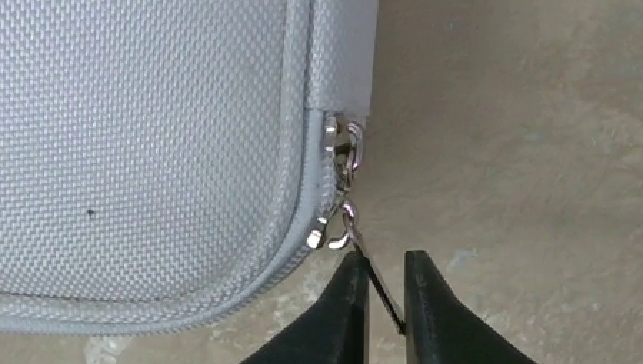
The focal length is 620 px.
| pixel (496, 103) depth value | 215 mm |
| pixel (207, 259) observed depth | 136 mm |
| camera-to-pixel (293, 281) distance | 233 mm |
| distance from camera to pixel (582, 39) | 209 mm |
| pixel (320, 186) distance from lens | 136 mm |
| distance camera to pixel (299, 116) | 132 mm |
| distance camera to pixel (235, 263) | 137 mm |
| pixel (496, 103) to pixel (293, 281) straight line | 99 mm |
